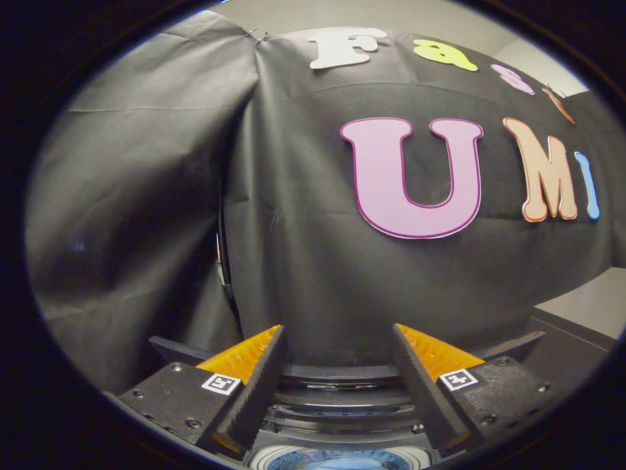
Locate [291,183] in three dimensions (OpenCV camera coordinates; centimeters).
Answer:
(-5.0, -13.3, 46.6)

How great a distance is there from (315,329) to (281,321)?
94mm

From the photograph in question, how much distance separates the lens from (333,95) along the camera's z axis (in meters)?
0.416

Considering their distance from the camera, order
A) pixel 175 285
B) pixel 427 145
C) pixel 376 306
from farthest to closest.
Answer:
pixel 376 306 > pixel 427 145 > pixel 175 285

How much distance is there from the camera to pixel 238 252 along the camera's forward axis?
39.8 cm

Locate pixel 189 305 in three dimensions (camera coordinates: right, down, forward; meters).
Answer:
(-0.238, 0.144, 0.333)

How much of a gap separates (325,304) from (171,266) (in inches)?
13.16

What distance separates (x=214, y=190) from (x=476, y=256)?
0.573 metres

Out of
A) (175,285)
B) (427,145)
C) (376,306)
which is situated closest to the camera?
(175,285)

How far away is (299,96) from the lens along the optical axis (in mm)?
442

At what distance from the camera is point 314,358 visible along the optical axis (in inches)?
18.70

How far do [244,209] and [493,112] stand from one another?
0.645m

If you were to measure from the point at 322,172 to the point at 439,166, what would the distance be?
0.827 ft

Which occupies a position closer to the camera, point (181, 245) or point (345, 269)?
point (181, 245)

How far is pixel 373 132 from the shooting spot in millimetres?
395

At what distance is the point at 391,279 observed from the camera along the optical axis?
1.382ft

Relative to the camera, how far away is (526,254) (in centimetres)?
31.3

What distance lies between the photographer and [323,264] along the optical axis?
45.6 cm

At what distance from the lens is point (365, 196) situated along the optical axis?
427 mm

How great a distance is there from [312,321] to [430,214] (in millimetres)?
381

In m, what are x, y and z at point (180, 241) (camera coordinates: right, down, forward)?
(-0.238, 0.011, 0.329)

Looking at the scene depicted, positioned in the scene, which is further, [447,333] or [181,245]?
[447,333]
